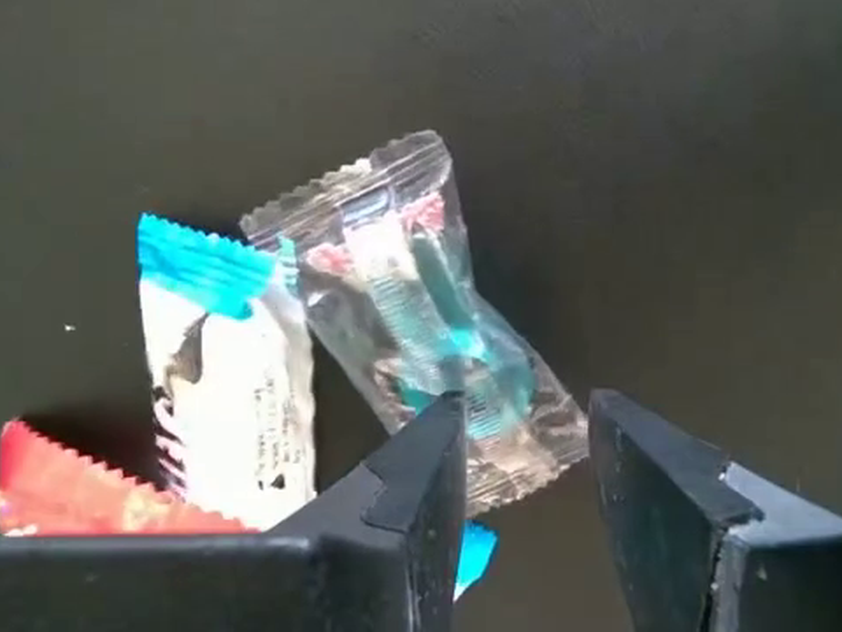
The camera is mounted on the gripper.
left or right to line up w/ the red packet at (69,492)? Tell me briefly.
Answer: Hmm, left.
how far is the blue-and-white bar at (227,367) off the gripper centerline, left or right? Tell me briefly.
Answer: That's 57 millimetres to the left.
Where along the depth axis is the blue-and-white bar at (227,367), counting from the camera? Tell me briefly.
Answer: I'd say 103 millimetres.
